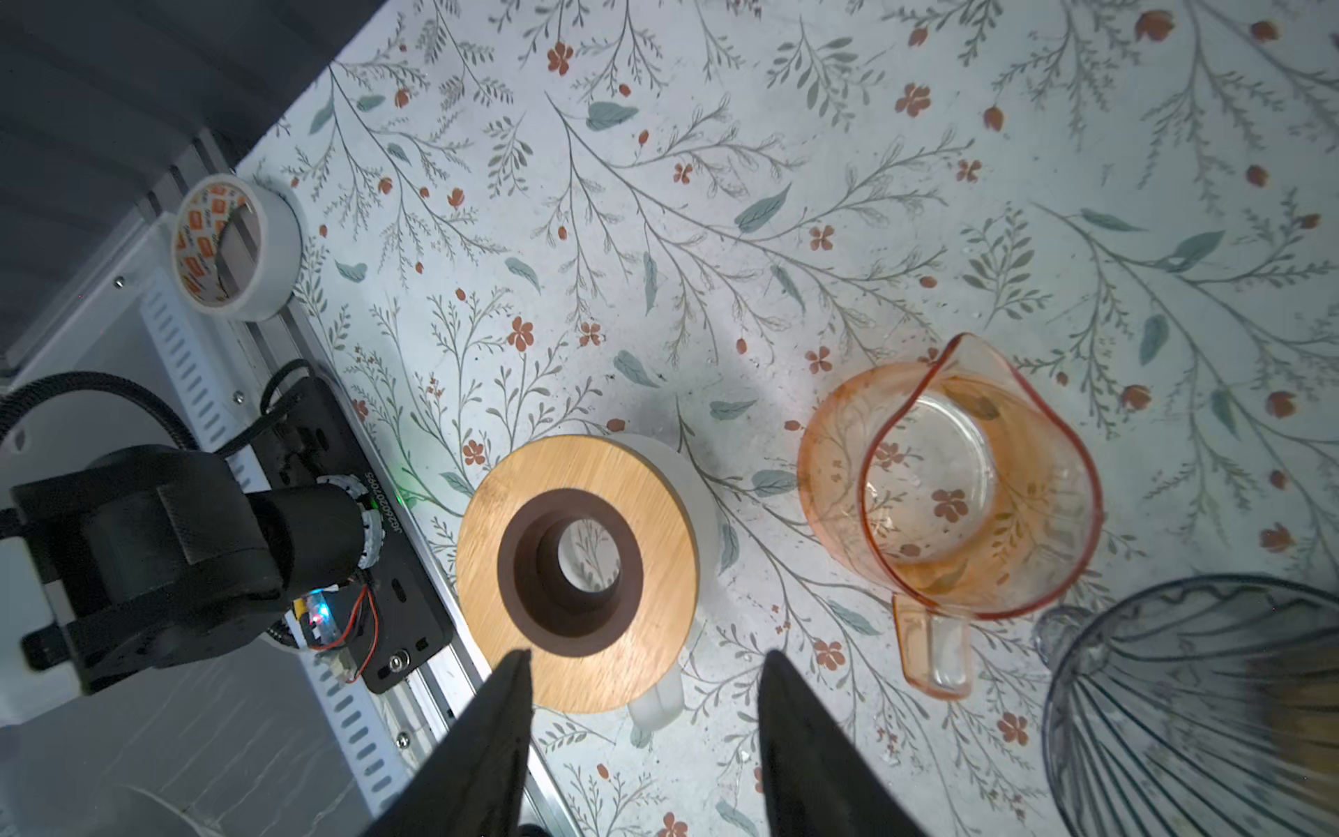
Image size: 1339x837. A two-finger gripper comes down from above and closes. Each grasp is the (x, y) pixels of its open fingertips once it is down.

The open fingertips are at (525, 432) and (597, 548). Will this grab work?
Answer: Yes

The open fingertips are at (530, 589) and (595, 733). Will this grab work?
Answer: No

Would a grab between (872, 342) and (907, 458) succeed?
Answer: Yes

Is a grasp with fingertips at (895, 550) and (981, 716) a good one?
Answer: No

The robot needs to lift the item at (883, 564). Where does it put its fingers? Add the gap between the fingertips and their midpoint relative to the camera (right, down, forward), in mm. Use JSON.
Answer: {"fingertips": [[852, 625], [923, 509]], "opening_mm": 53, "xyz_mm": [98, 61, 192]}

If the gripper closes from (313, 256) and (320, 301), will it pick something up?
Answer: No

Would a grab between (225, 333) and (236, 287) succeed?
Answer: Yes

